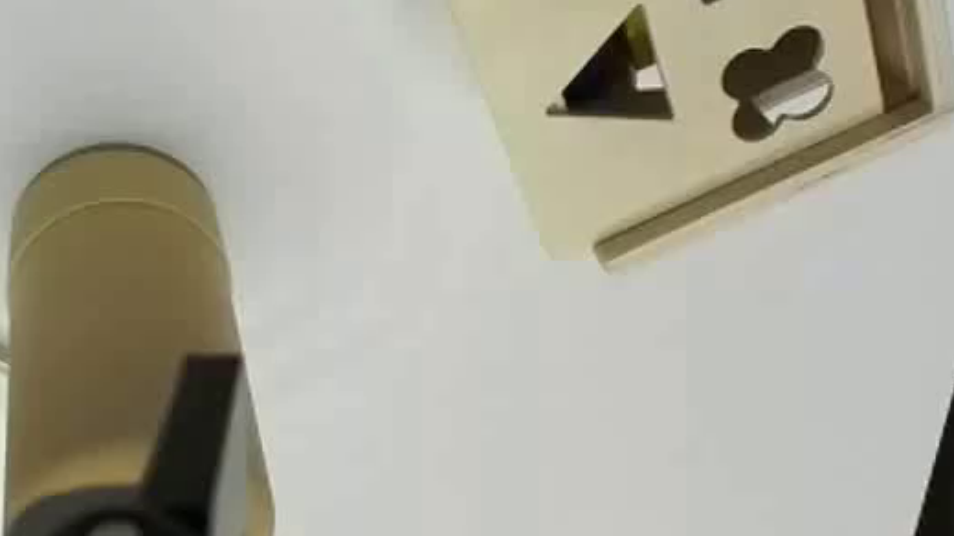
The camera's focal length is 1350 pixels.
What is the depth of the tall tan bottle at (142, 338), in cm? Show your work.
Real span ≈ 8.7 cm
Edge pixels: (10, 336), (238, 340)
Span in pixels = √((238 - 10)² + (340 - 336)²) = 228 px
Depth = focal length × real span / span in pixels = 1350 × 8.7 / 228 = 51.5 cm
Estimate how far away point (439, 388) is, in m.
0.704
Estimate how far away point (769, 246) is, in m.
0.691
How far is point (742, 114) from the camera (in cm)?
48.2
